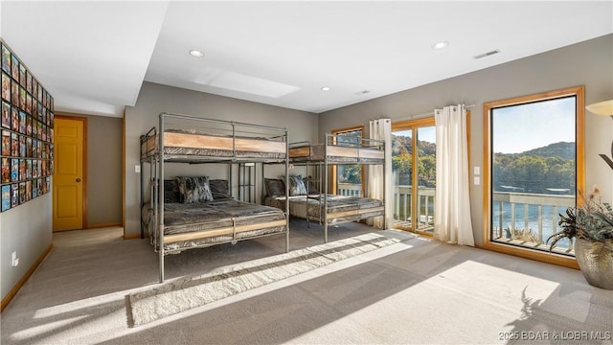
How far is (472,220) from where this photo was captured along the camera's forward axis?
161 inches

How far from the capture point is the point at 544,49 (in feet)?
10.9

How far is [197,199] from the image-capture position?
4531 millimetres

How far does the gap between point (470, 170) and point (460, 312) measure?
8.35 ft

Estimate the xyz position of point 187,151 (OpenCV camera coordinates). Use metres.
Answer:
(-1.30, -0.22, 2.96)

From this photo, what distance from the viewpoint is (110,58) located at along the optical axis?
2711mm

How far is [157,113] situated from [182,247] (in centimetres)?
281

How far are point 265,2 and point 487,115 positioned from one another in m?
3.45

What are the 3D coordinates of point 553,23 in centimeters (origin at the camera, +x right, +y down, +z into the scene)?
(251, -152, 276)

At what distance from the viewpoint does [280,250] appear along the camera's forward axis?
3873 mm

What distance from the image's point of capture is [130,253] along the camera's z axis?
3699 millimetres

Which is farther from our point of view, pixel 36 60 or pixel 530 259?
pixel 530 259

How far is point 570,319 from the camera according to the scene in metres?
2.13

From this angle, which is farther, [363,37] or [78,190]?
[78,190]

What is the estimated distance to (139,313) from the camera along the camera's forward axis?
7.13ft

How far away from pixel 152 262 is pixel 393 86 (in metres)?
4.58

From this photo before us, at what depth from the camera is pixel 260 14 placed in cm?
256

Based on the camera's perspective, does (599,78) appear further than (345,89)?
No

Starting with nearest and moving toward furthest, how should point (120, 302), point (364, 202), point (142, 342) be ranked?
point (142, 342)
point (120, 302)
point (364, 202)

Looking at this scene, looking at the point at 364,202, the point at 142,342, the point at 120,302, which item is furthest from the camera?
the point at 364,202

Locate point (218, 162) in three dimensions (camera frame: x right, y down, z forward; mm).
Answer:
(-1622, -186, 5012)

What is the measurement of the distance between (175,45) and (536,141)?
4.80m

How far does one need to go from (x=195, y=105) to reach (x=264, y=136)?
5.00ft
